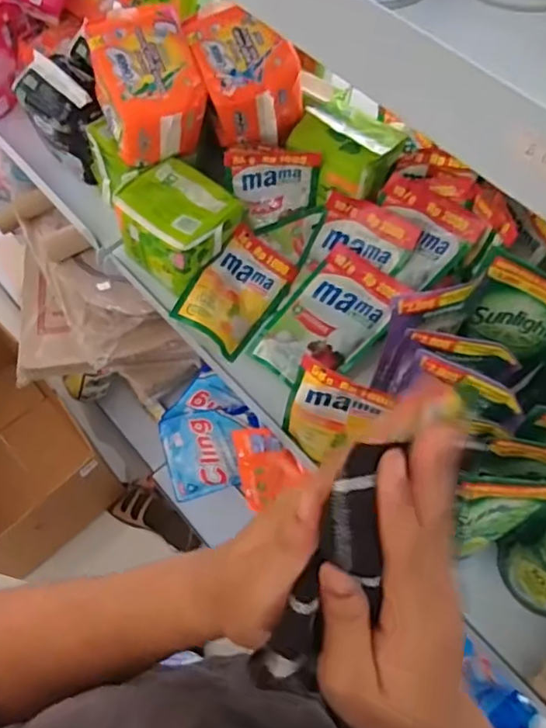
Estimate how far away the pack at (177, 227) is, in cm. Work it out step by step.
Edges: (124, 182), (214, 257)
Physical size: about 11.8 cm
Size in pixels = sqrt((214 - 124)^2 + (257 - 182)^2) = 117 px
Focal length: about 590 px
Depth = focal length * physical size / size in pixels = 590 * 11.8 / 117 = 59.5 cm
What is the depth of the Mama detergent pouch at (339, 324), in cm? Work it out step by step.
Edges: (378, 268), (282, 379)
Physical size: about 14.1 cm
Size in pixels = sqrt((378 - 282)^2 + (379 - 268)^2) = 147 px
Depth = focal length * physical size / size in pixels = 590 * 14.1 / 147 = 56.6 cm
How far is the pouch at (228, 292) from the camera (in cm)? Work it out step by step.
Edges: (273, 248), (203, 333)
Physical size: about 11.1 cm
Size in pixels = sqrt((273 - 203)^2 + (333 - 248)^2) = 110 px
Depth = focal length * physical size / size in pixels = 590 * 11.1 / 110 = 59.5 cm
